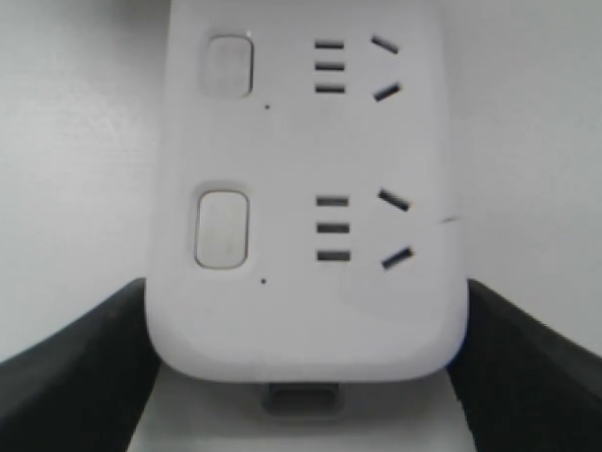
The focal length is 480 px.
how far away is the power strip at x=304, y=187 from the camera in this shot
11.1 cm.

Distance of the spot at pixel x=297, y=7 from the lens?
12.5 cm.

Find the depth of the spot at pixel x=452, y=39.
16.0 cm.

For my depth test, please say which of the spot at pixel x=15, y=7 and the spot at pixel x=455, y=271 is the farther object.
The spot at pixel x=15, y=7.

